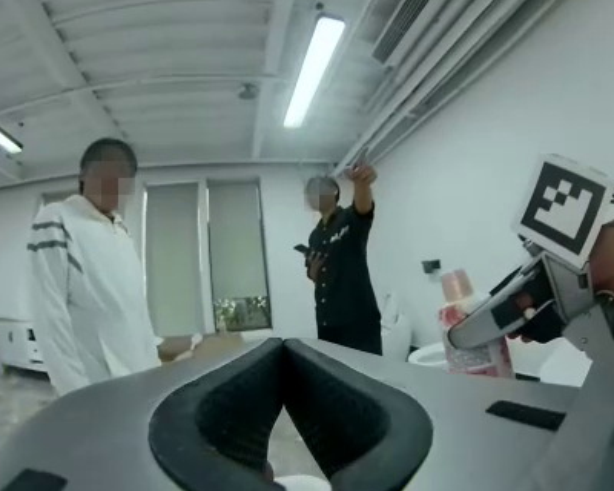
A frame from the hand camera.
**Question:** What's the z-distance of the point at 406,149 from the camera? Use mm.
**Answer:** 2528

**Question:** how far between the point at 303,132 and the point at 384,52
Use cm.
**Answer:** 143.6

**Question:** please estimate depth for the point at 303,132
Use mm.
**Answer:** 2762

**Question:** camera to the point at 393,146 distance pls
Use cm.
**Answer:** 268.5

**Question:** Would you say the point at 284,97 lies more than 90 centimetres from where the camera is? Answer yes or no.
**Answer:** yes

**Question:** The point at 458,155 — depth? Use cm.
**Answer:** 191.5

